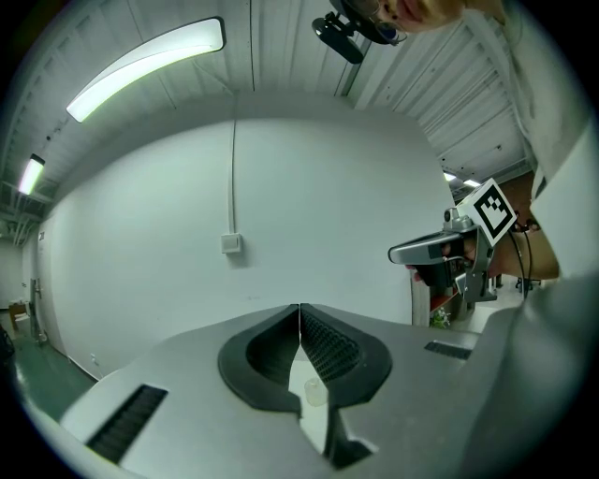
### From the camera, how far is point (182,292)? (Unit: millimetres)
571 millimetres.

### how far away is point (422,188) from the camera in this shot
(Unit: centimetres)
90.3 centimetres.

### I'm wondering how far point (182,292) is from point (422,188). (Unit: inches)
69.7 inches.

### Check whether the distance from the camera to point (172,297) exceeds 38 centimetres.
Yes.

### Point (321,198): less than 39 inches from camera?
Yes.

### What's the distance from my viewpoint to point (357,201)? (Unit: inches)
30.4 inches.

